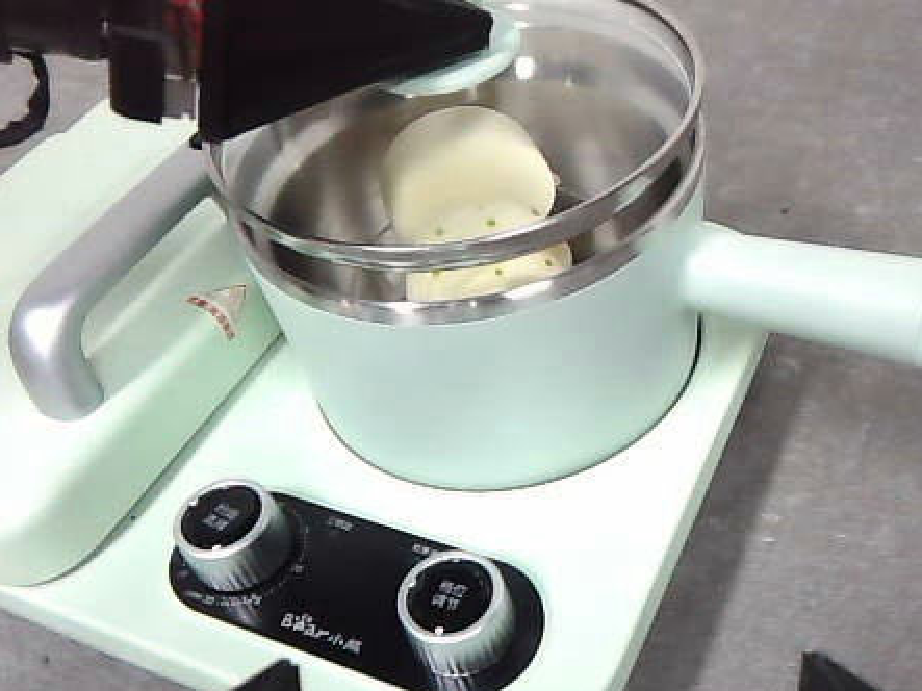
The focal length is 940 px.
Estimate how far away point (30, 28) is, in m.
0.249
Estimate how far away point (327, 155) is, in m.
0.347
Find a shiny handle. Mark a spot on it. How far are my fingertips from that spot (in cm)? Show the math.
Where the fingertips would meet: at (552, 688), depth ≈ 12.3 cm
Shiny handle: at (55, 371), depth ≈ 31.2 cm
Ahead = object depth − fingertip depth = 31.2 − 12.3 = 18.9 cm
Right of the fingertips ≈ -16.3 cm
Down from the fingertips ≈ -6.0 cm
Straight-line distance = √(ahead² + right² + down²) = √(18.9² + (-16.3)² + (-6.0)²) = 25.7 cm
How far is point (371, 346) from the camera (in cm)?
27.9
